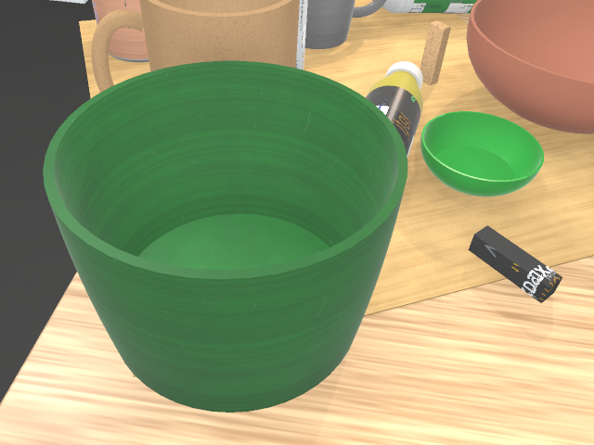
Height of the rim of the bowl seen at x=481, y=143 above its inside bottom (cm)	2.2 cm
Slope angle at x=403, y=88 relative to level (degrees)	14 degrees
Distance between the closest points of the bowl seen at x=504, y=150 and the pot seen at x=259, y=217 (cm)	8.4 cm
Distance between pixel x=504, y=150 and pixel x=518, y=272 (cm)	12.1 cm
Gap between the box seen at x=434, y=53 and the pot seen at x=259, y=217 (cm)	21.4 cm
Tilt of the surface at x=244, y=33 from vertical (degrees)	0 degrees
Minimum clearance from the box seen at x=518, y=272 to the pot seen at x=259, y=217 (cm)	7.5 cm
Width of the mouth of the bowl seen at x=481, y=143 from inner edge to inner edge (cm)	7.9 cm
